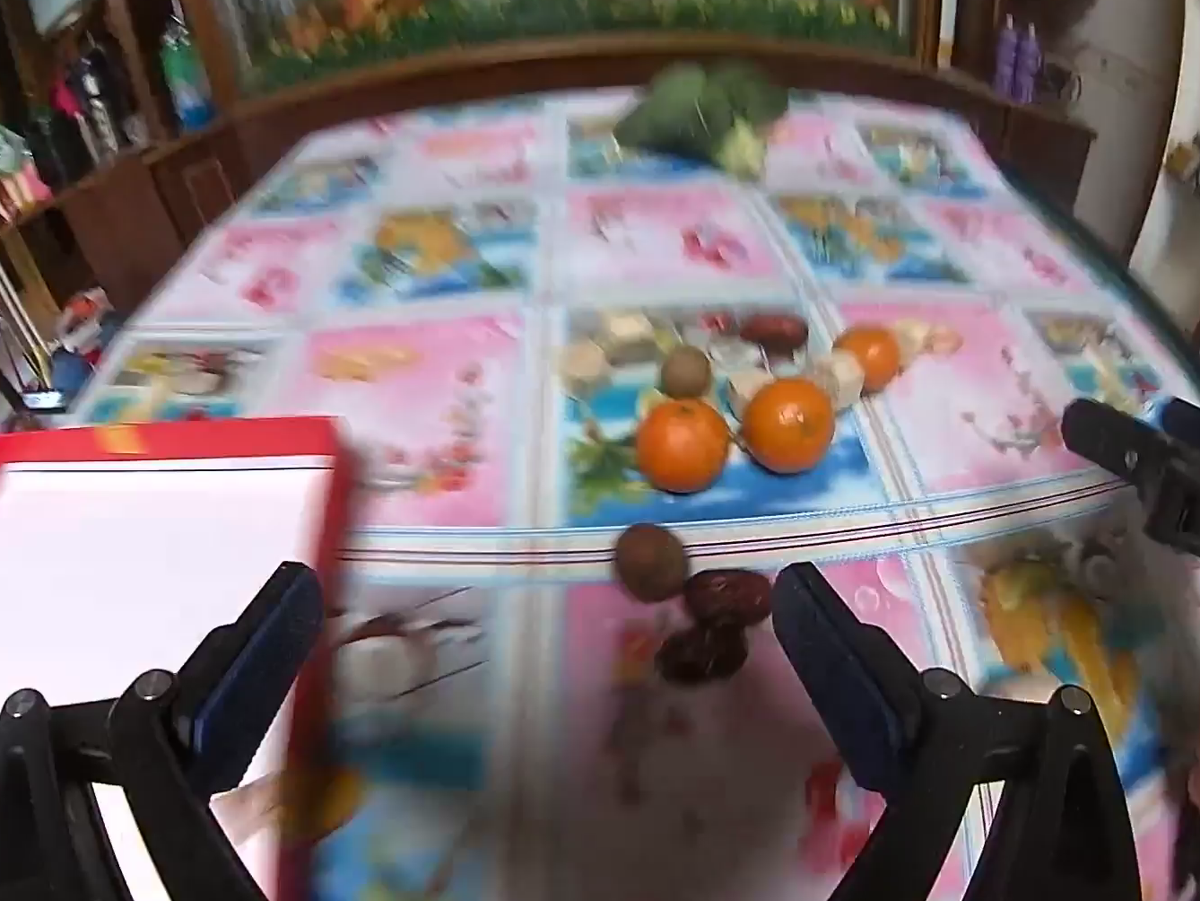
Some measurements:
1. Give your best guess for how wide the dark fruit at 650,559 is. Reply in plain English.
About 2.4cm.
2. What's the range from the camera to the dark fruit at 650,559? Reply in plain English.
That's 16.5cm.
